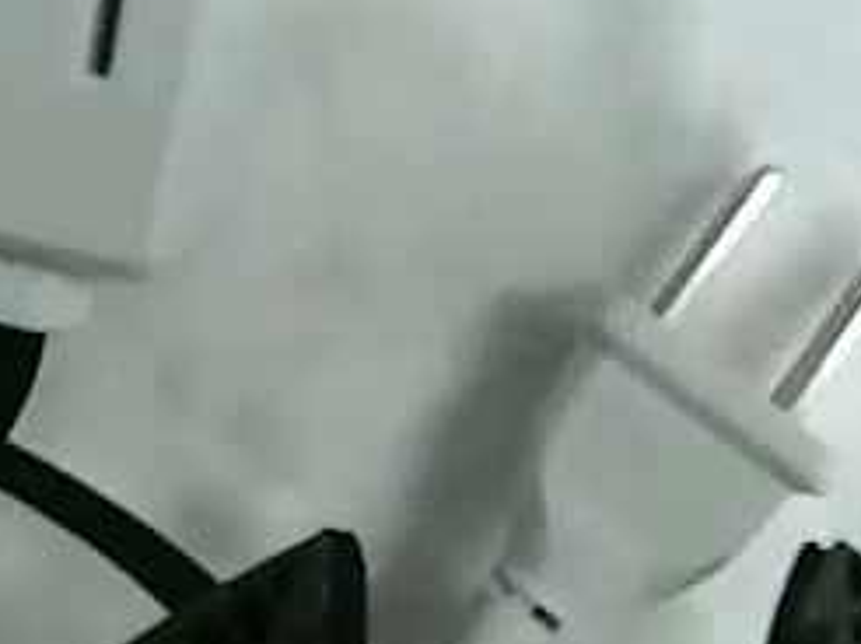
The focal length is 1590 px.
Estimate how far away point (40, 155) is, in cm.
13.1
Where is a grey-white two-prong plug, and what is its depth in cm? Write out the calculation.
Location: (670, 456)
Edges: (539, 442), (755, 533)
Apparent size = sqrt((755 - 539)^2 + (533 - 442)^2) = 234 px
Physical size: about 1.9 cm
Depth = focal length * physical size / apparent size = 1590 * 1.9 / 234 = 12.9 cm
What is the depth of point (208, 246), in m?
0.139
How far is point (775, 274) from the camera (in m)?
0.136
